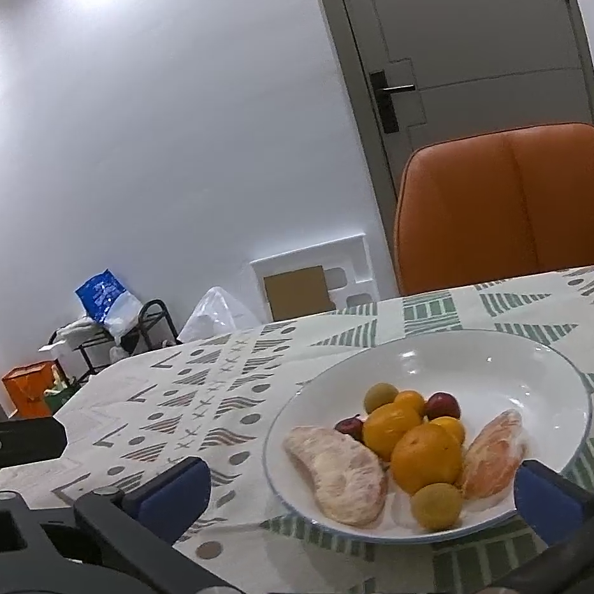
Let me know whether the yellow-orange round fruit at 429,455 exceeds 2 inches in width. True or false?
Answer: false
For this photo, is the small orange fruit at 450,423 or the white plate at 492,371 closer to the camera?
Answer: small orange fruit
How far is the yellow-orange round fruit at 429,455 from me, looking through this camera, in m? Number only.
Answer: 0.256
